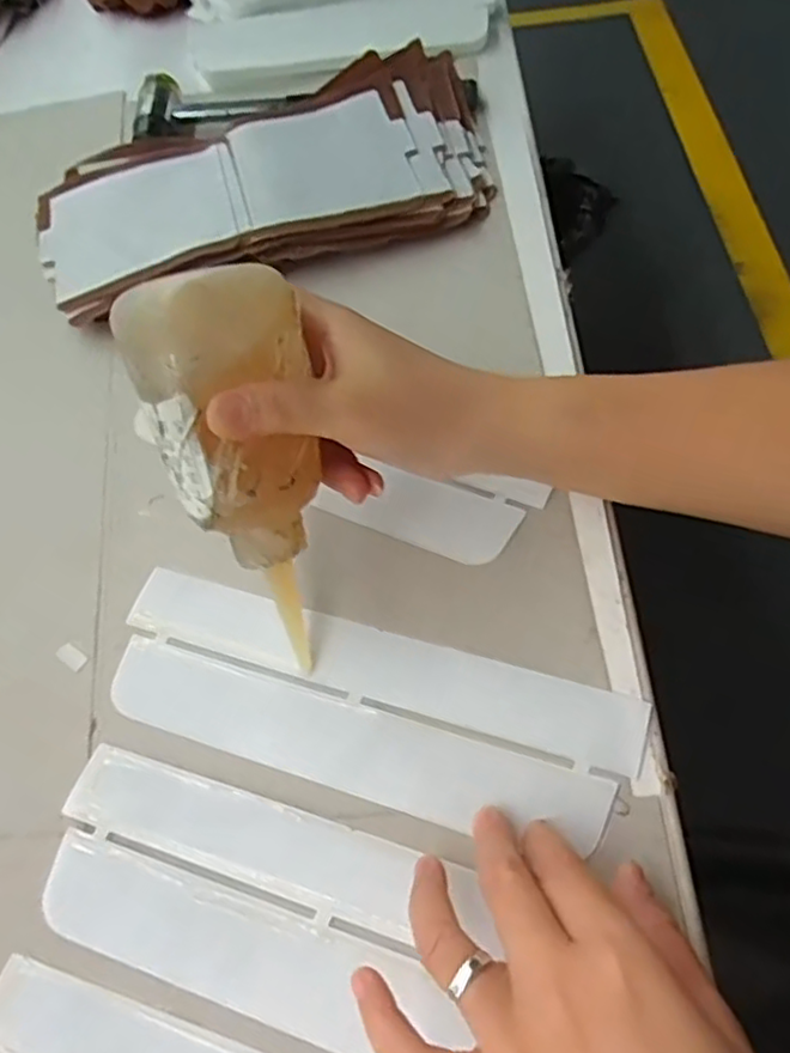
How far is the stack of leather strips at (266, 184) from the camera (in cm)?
47.7
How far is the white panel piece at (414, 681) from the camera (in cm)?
32.2
